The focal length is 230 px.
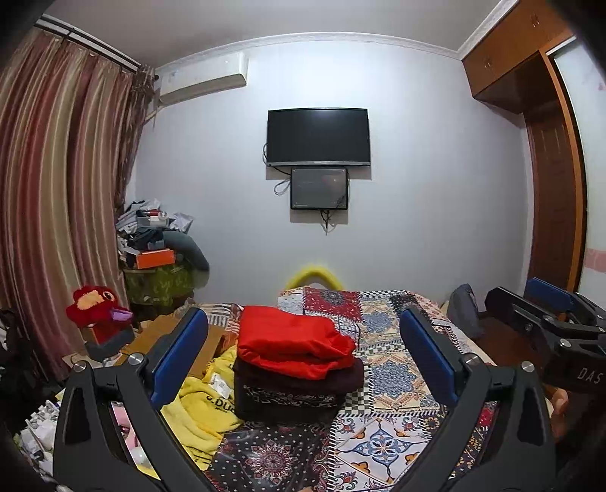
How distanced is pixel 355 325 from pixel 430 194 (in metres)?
1.276

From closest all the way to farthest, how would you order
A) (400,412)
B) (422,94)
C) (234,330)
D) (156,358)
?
(156,358) < (400,412) < (234,330) < (422,94)

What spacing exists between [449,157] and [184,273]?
7.587 feet

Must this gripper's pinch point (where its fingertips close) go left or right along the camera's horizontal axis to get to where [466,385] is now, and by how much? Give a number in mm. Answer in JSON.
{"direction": "right", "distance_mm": 58}

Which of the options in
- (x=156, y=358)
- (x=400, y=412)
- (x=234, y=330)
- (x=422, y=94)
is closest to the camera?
(x=156, y=358)

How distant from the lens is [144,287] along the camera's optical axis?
4.474 feet

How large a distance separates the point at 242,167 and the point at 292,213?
0.532m

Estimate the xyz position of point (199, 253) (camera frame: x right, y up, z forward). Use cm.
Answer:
(-81.0, -8.3, 168.5)

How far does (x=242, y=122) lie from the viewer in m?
1.631

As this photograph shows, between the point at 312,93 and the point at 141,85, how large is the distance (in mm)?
1654

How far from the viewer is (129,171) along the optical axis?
65.16 inches

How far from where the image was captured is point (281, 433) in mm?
382

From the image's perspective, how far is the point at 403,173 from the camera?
1.579 meters

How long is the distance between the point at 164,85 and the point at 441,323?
105.74 inches

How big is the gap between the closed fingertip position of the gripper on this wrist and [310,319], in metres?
0.435

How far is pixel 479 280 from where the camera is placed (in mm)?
1634

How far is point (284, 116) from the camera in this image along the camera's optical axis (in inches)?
60.55

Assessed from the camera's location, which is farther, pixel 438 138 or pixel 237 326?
pixel 438 138

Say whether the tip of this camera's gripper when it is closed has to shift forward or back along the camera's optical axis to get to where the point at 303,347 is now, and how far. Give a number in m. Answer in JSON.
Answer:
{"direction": "forward", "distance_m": 0.270}

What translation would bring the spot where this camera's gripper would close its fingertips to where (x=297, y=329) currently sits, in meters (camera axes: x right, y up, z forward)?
(-0.012, -0.149, 0.338)

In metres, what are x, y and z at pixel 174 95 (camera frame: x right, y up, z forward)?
(-1.193, 1.360, 1.584)

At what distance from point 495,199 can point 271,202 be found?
76.68 inches

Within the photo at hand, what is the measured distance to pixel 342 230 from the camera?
1.686m

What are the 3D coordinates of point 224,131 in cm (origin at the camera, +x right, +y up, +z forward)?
(-64.0, 90.3, 165.3)

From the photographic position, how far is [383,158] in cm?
157.8

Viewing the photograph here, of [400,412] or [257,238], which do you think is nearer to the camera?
[400,412]
